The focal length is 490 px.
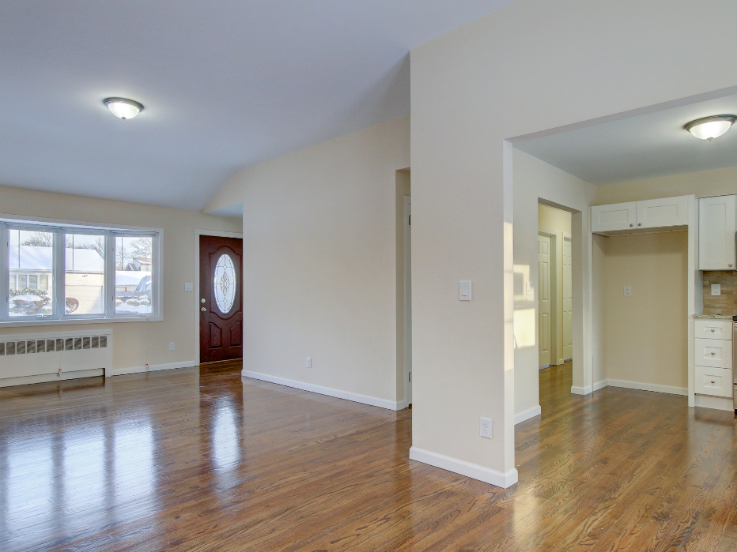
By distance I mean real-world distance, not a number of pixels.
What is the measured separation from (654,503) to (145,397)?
4.58 meters

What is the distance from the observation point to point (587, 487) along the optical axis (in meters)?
2.90

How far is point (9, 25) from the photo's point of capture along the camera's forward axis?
2.82 metres

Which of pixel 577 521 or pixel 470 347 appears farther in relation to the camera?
pixel 470 347

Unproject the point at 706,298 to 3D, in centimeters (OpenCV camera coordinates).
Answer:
(354, 23, 530)

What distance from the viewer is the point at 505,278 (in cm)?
292

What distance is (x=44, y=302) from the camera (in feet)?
19.9

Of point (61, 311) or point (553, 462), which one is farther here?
point (61, 311)

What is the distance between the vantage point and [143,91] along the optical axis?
3802mm

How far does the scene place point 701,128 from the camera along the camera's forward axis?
3.67 metres

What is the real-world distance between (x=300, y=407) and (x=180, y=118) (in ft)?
9.58

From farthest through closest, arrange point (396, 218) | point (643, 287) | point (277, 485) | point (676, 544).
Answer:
point (643, 287), point (396, 218), point (277, 485), point (676, 544)

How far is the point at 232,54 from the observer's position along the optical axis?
10.8 ft

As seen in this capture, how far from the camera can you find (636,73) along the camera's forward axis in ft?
7.98

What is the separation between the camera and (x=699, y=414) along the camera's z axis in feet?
15.2

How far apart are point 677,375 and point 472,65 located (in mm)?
4288

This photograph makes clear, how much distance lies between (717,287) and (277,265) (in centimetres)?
475

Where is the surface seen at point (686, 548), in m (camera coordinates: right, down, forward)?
(1.43, 1.23, 2.27)

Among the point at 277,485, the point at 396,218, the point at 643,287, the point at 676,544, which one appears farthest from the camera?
the point at 643,287

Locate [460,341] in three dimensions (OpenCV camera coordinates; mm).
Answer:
(573, 413, 3101)

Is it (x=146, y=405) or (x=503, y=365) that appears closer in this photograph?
(x=503, y=365)

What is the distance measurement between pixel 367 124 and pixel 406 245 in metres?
1.24

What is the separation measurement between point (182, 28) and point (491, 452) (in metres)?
3.16
